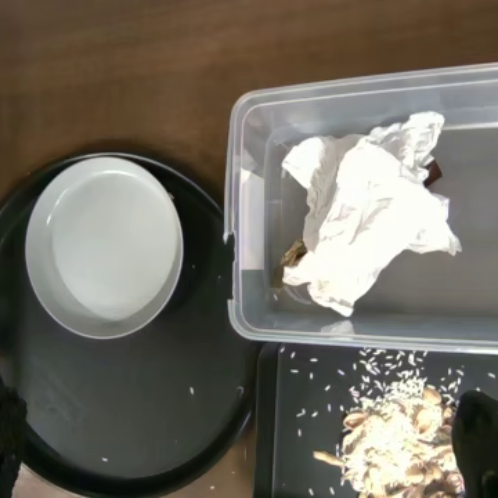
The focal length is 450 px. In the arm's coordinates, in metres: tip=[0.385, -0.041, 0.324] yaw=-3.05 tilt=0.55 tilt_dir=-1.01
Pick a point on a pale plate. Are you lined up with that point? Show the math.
Pale plate: at (104, 235)
Spot straight below the gripper: (332, 308)
Error right in the picture ≈ -0.242 m
Error up in the picture ≈ 0.068 m
Picture right, in the arm's axes = (cos(yaw), sin(yaw)) = (cos(-3.05), sin(-3.05)) = (-0.996, -0.091)
Picture up, in the arm's axes = (-sin(yaw), cos(yaw)) = (0.091, -0.996)
Move = error right * picture right + error up * picture up = -0.242 * (-0.996, -0.091) + 0.068 * (0.091, -0.996) = (0.247, -0.046) m
New position = tip + move = (0.385, -0.041) + (0.247, -0.046) = (0.632, -0.087) m
Distance to move = sqrt(0.247^2 + (-0.046)^2) = 0.251 m
Lined up (within 0.02 m)? 0.251 >= 0.02, so no
